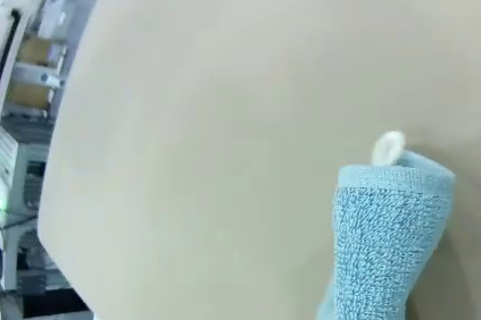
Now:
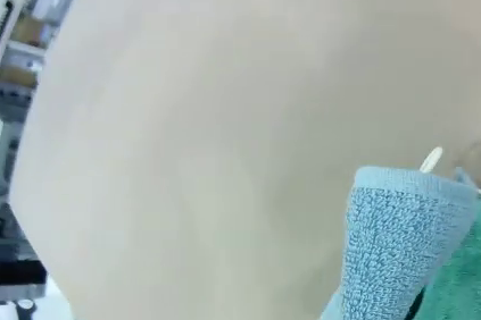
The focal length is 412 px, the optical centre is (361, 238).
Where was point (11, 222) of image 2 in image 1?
[34, 251]
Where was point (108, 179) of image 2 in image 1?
[202, 201]
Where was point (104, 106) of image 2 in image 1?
[178, 98]
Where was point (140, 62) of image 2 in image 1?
[237, 34]
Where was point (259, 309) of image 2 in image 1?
out of view
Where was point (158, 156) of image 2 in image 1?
[300, 162]
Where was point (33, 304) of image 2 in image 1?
out of view
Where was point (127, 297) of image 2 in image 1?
out of view
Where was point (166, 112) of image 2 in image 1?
[305, 98]
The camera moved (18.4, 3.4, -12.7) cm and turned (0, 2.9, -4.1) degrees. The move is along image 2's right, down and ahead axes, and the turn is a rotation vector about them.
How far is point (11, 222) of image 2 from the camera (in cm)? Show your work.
In image 1: (34, 251)
Lens distortion: too large to triangulate
Depth ≈ 168.3 cm
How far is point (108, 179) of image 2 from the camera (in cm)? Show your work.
In image 1: (202, 201)
Lens distortion: too large to triangulate
Depth ≈ 49.9 cm
